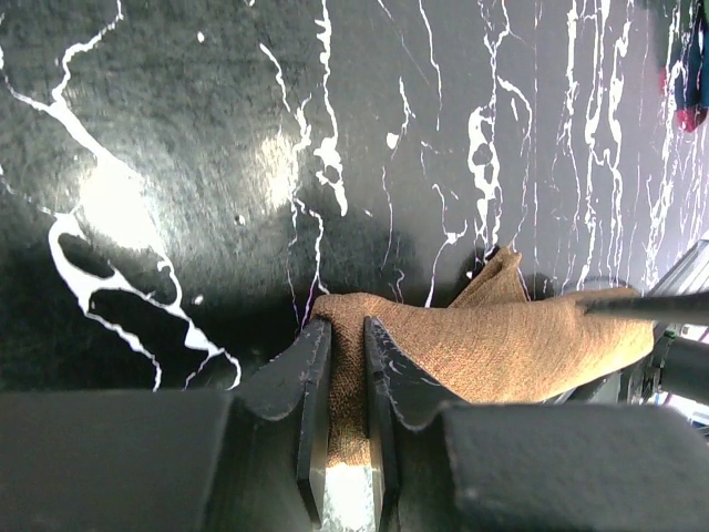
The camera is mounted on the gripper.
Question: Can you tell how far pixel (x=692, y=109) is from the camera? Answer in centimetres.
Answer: 43.7 cm

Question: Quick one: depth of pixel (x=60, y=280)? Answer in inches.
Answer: 4.0 in

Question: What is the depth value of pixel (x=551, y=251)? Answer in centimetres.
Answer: 27.1 cm

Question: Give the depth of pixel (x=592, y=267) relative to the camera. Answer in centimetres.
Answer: 32.1 cm

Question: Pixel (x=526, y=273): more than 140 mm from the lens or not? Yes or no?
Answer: yes

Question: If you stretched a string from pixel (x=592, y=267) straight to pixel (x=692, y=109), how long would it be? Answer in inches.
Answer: 10.3 in

